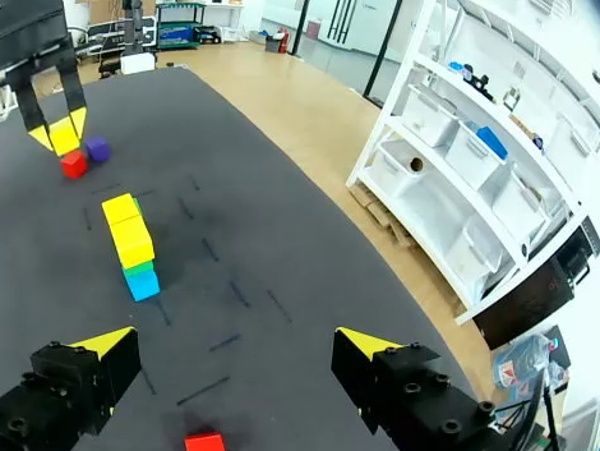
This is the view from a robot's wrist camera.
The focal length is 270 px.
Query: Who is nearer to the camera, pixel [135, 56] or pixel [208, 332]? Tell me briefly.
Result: Pixel [208, 332], I think.
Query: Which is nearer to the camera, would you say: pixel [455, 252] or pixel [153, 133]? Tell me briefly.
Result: pixel [153, 133]
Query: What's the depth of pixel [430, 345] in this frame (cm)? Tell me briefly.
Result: That's 32.3cm.
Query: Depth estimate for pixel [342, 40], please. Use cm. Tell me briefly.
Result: Depth: 288.5cm.
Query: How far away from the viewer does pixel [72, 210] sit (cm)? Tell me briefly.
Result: I'd say 27.1cm.
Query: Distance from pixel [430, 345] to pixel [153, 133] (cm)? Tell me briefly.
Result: approx 57.2cm
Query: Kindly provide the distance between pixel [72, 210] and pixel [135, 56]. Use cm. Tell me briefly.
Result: approx 252.2cm
